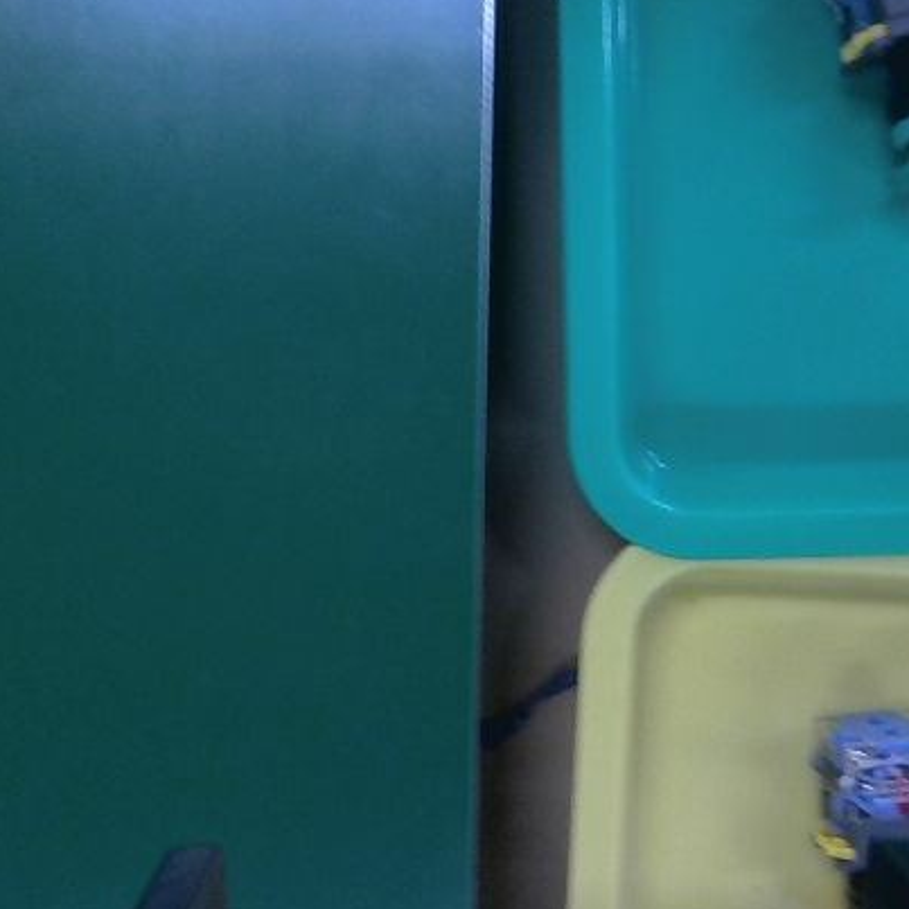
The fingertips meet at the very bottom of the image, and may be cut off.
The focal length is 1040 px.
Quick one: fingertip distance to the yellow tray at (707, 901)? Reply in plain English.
The distance separating the yellow tray at (707, 901) from the fingertips is 0.204 metres.

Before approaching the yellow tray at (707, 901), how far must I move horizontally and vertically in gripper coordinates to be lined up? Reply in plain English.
To center the yellow tray at (707, 901) on the tool axis, the gripper moves 0.066 metres right and 0.091 metres down.

